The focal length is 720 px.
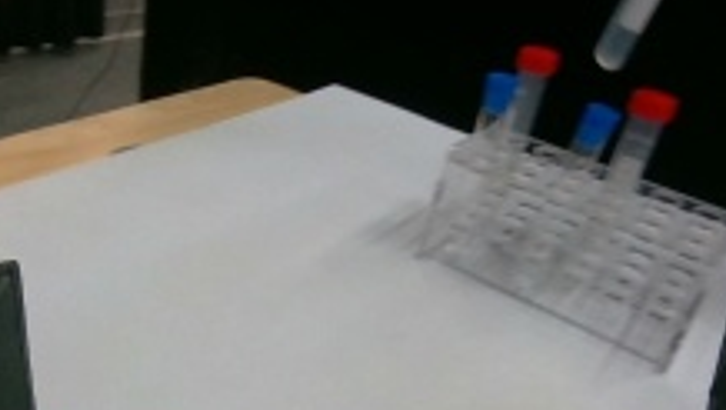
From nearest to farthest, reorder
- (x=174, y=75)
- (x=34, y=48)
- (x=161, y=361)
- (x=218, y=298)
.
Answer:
(x=161, y=361) → (x=218, y=298) → (x=174, y=75) → (x=34, y=48)

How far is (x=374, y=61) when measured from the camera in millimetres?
1334

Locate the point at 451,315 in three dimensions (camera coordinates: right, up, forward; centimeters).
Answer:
(4.8, -6.2, 40.4)

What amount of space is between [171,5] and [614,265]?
4.416 ft

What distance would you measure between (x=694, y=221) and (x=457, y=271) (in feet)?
0.434

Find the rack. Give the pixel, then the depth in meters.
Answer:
(581, 245), 0.403 meters

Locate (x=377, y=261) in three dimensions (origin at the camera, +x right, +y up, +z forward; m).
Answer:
(0.008, -0.035, 0.437)

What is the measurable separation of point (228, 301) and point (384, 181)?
21.4 centimetres

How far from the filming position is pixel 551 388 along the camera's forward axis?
362 mm

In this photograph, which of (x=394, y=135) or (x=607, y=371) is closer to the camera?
(x=607, y=371)

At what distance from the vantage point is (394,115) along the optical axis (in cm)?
69.6

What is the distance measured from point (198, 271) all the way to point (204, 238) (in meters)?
0.037

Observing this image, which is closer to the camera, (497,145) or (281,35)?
(497,145)

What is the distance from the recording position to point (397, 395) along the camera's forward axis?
33.0 centimetres

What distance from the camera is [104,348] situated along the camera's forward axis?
1.018ft

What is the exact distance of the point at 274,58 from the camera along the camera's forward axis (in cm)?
153.7

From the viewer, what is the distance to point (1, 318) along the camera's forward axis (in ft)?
0.249

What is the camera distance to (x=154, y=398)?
0.953ft
